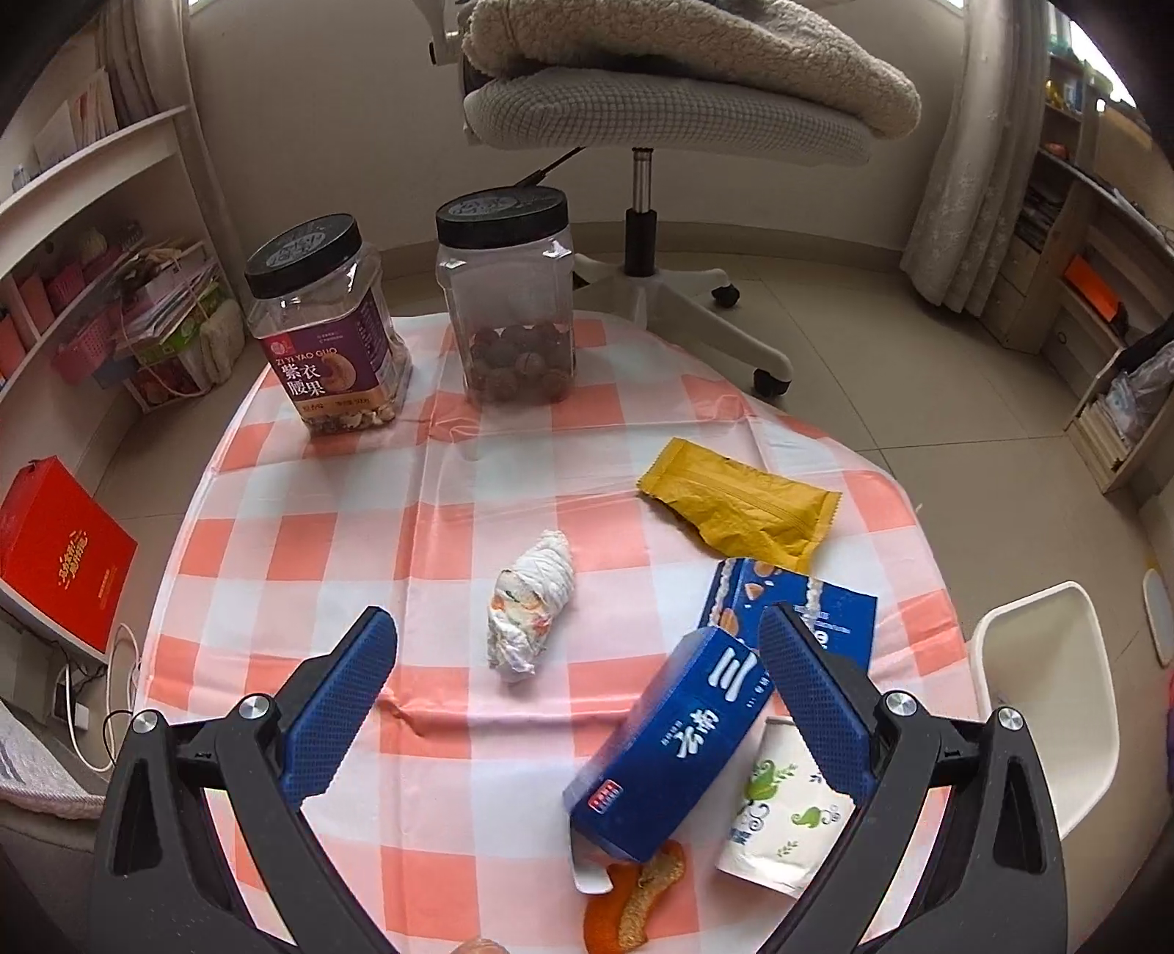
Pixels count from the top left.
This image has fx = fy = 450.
Tell me if the white tissue at [536, 588] is wider than 2 centimeters. Yes or no? Yes.
need distance the white tissue at [536, 588] to the yellow wrapper at [743, 511]
Reply in plain English. A straight line from the white tissue at [536, 588] to the yellow wrapper at [743, 511] would be 13.7 centimeters long.
Can you tell how far the white tissue at [536, 588] is from the camera? Reply in plain English. Looking through the camera, the white tissue at [536, 588] is about 23.6 centimeters away.
